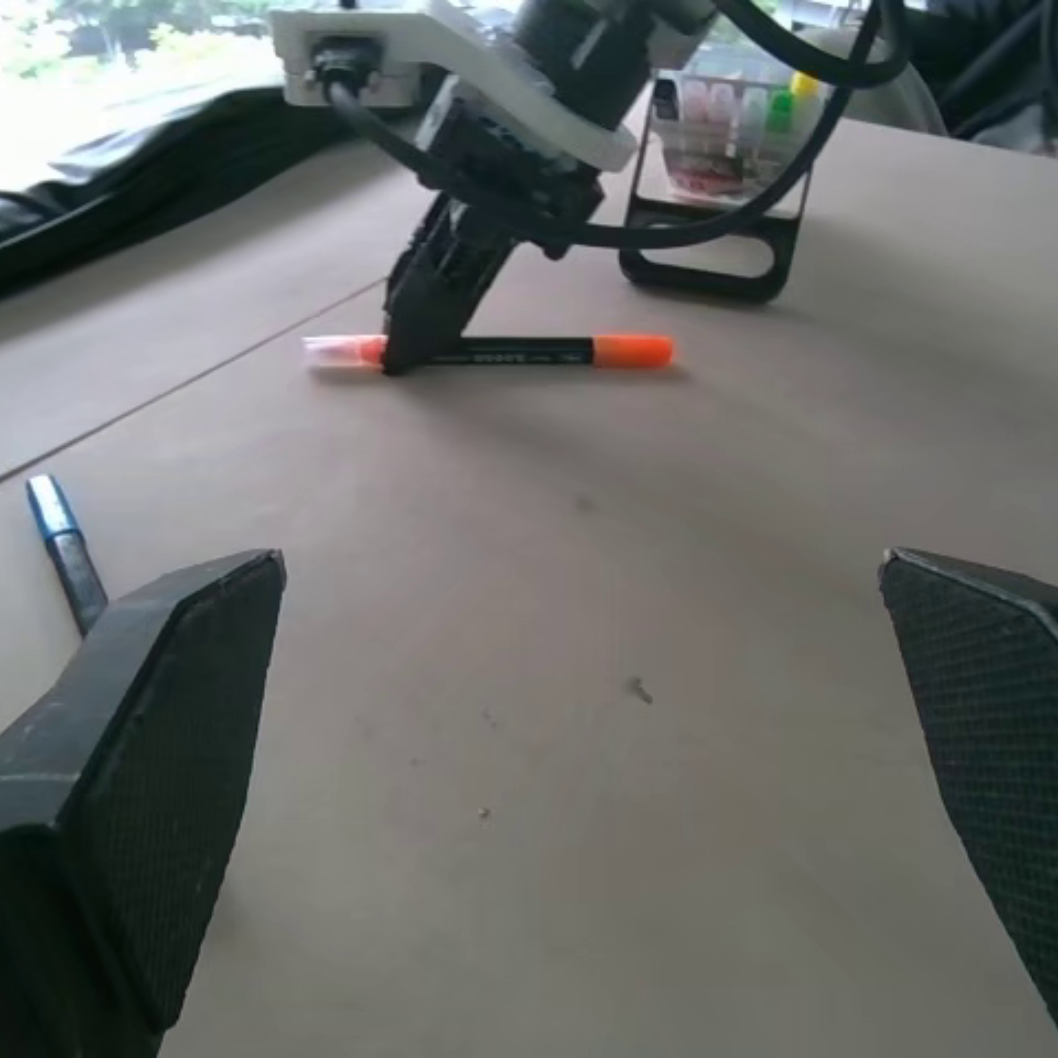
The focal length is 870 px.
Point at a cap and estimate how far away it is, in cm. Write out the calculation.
Pixel: (616, 351)
Endpoints: (596, 351), (673, 351)
Apparent size = 673 - 596 = 77 px
Real size ~ 3.0 cm
Depth = focal length * real size / apparent size = 870 * 3.0 / 77 = 33.9 cm
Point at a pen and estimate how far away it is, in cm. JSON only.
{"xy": [62, 538], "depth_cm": 23.8}
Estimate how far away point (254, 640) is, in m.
0.09
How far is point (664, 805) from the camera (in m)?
0.18
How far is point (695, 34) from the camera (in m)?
0.25
